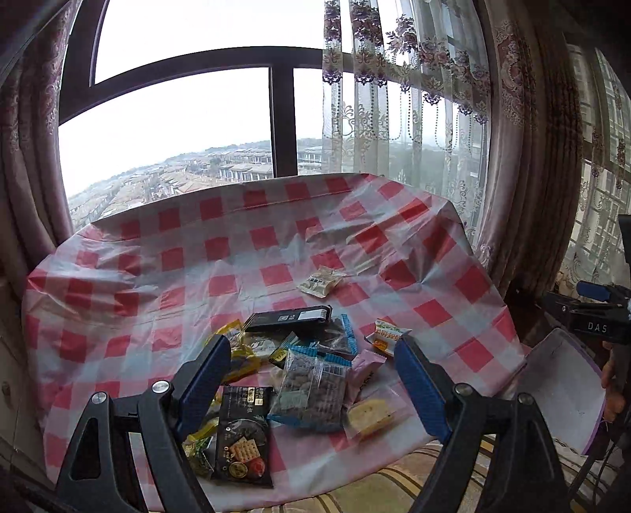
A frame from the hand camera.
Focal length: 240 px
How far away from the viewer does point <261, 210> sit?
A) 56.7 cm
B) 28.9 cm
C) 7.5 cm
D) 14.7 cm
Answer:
A
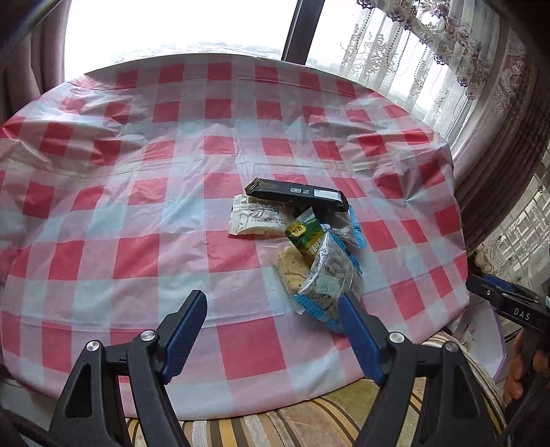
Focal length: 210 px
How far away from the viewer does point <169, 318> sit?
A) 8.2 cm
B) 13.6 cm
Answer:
A
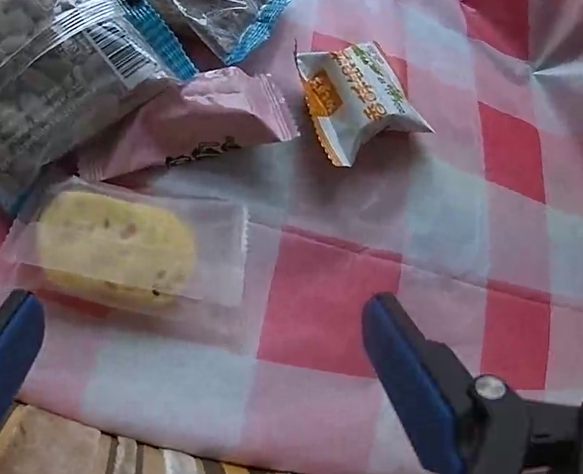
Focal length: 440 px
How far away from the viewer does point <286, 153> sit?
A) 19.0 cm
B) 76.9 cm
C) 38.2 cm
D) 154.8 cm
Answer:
A
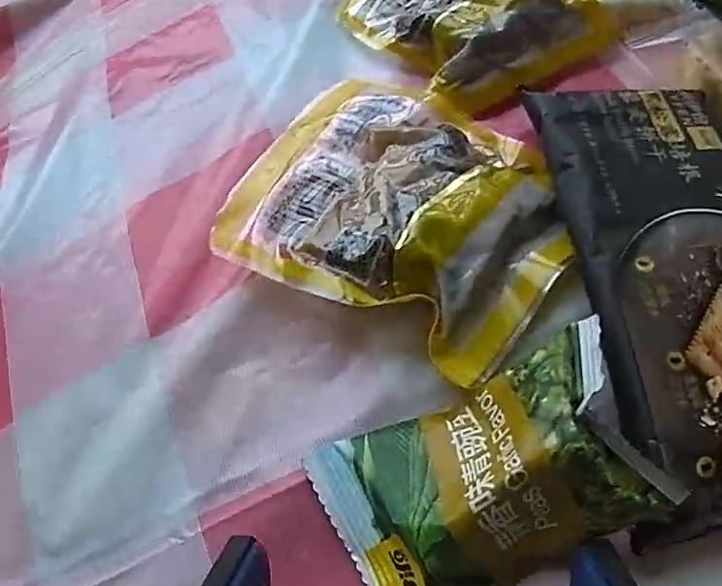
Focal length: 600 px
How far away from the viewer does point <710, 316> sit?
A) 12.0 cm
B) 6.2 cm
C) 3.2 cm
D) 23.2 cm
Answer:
A
